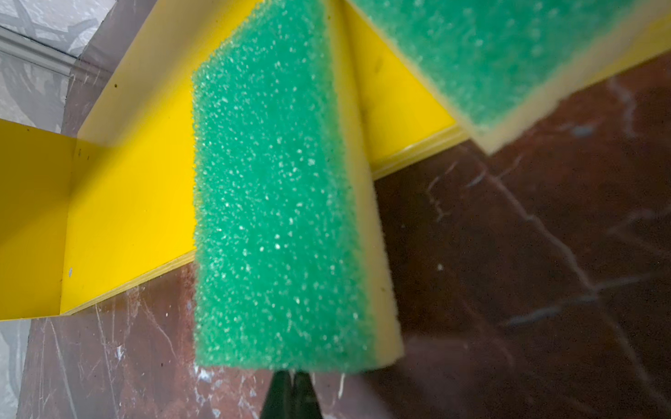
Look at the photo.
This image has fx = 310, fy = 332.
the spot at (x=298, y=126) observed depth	3.6 inches.
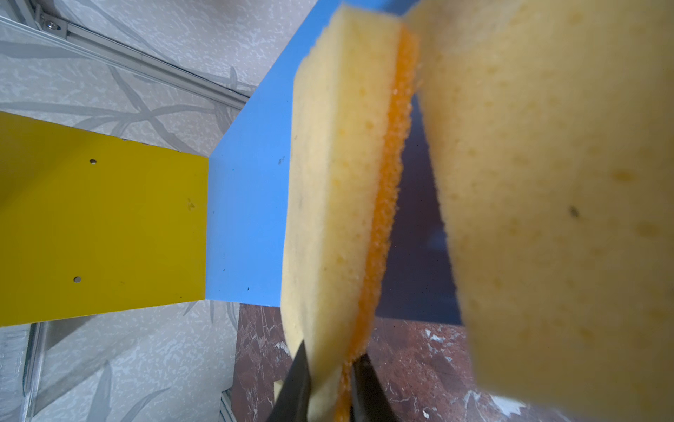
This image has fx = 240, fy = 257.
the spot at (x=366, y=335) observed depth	3.1 inches.
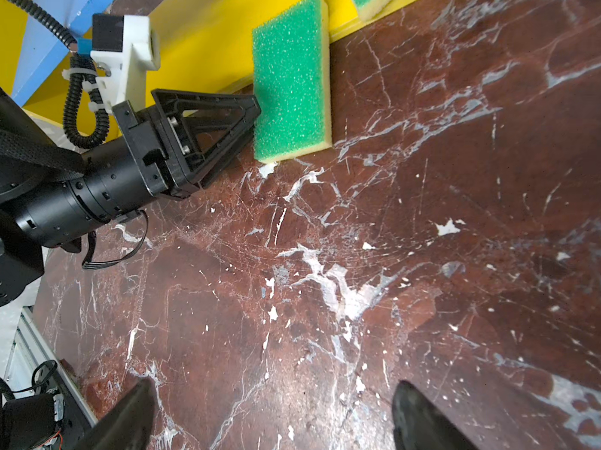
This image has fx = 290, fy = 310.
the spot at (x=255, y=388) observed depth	9.4 inches.
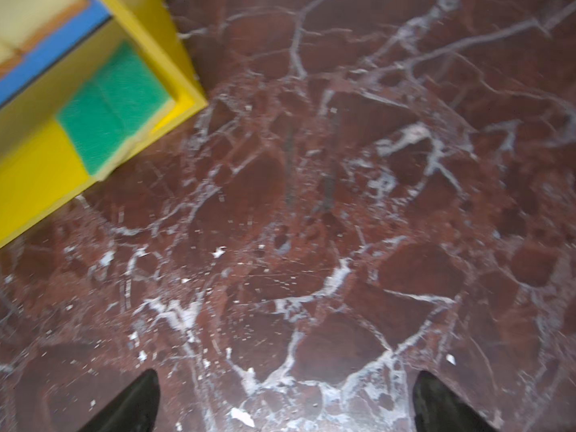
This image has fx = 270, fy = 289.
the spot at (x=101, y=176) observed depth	13.5 inches.
